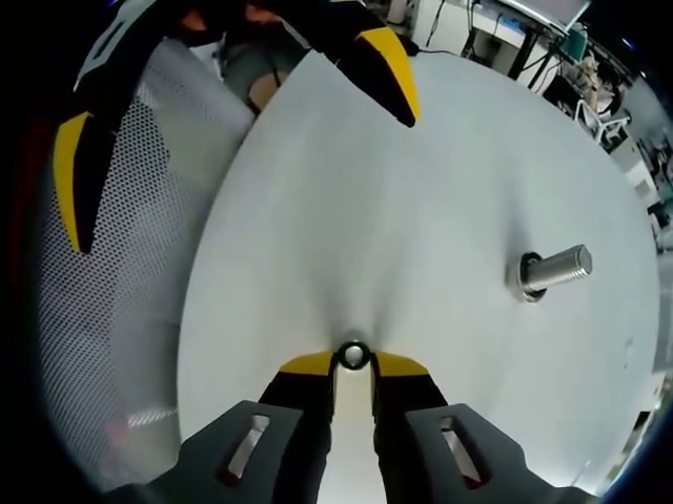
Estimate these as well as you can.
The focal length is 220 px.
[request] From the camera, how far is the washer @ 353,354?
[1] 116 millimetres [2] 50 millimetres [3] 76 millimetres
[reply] [1]
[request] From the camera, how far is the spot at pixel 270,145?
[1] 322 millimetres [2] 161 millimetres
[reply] [2]
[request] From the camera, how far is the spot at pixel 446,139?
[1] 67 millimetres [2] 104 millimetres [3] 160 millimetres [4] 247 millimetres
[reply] [3]
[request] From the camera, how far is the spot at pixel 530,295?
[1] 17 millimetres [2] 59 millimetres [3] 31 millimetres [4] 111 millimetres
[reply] [4]
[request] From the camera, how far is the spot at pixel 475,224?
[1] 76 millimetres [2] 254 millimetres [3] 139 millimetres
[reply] [3]
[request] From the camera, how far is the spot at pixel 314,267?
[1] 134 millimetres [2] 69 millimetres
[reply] [1]
